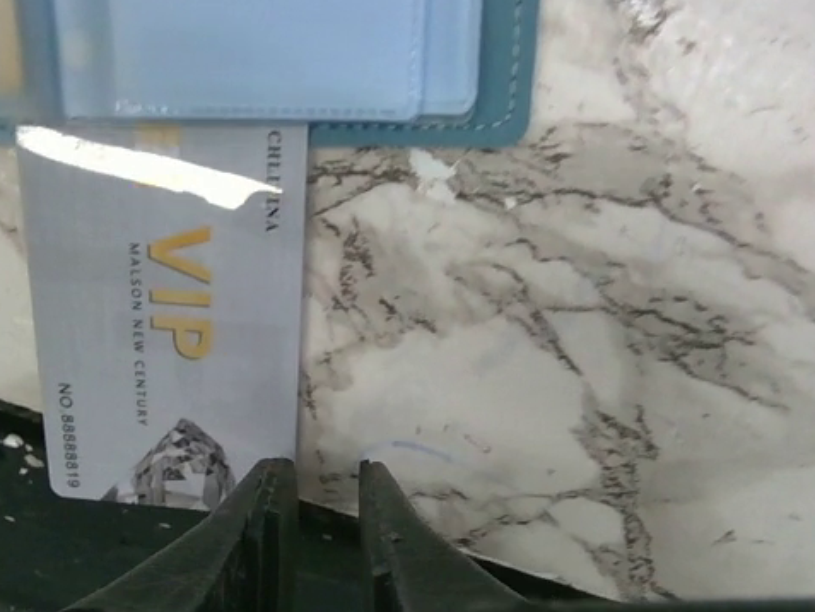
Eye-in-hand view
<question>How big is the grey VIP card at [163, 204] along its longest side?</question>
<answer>79 mm</answer>
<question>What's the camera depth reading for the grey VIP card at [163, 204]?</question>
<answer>141 mm</answer>
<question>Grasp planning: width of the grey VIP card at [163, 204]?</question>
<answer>54 mm</answer>
